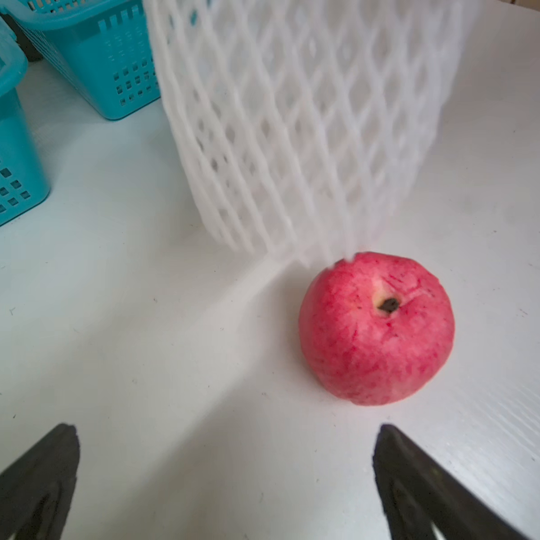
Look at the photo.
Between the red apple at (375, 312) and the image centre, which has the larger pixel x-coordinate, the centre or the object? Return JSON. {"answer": "the object"}
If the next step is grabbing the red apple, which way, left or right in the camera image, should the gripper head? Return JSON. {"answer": "right"}
